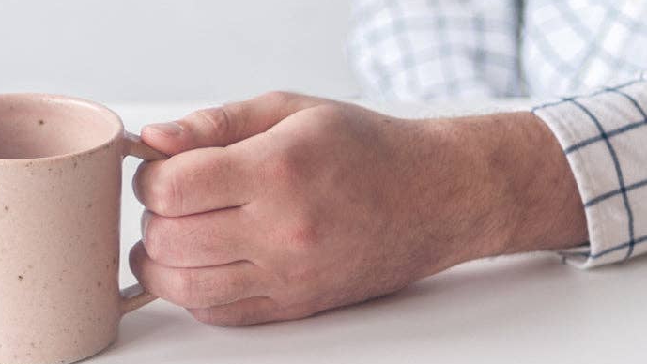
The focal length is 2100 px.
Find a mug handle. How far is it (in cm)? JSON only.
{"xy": [145, 153], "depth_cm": 82.8}
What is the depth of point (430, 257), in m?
0.870
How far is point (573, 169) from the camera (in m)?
0.910
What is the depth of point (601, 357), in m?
0.827
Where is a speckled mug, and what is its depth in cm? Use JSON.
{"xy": [22, 229], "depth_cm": 78.7}
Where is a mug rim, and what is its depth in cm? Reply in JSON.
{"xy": [19, 95], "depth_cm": 86.1}
